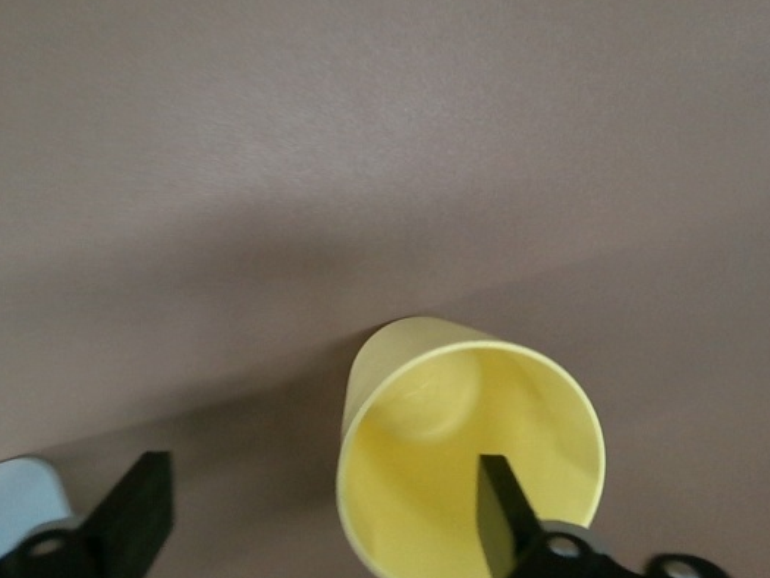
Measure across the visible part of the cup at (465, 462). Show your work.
Real span ≈ 7.7 cm
Edges: (341, 449), (603, 478)
Span in pixels = √((603 − 341)² + (478 − 449)²) = 264 px
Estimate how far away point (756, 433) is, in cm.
26.7
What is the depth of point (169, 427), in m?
0.239
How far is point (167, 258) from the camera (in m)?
0.230
